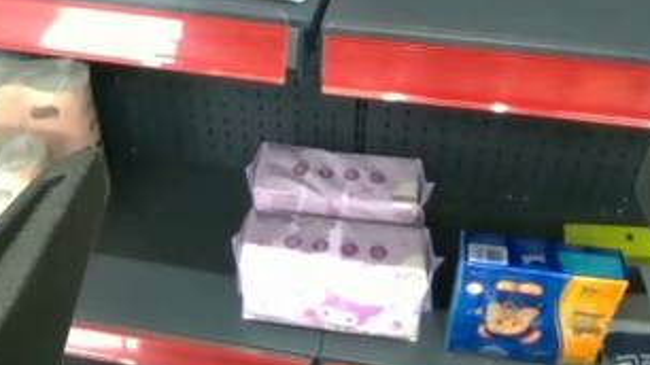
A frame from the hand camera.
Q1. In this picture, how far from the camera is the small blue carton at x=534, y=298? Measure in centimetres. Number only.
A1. 69.0

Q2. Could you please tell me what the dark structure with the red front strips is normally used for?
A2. It is a shelving unit, normally used for holding and displaying goods.

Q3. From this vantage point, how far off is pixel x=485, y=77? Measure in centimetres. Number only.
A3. 47.0

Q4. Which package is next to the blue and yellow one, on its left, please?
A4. A white and pink package with a cartoon character on it is to the left of the blue and yellow one.

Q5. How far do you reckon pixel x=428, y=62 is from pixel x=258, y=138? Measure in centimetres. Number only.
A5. 48.1

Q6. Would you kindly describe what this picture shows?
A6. The picture shows dark shelves with red front strips, holding pale pink and white plastic-wrapped packages, a blue and yellow package with a cartoon animal, and some other partly visible items at the sides.

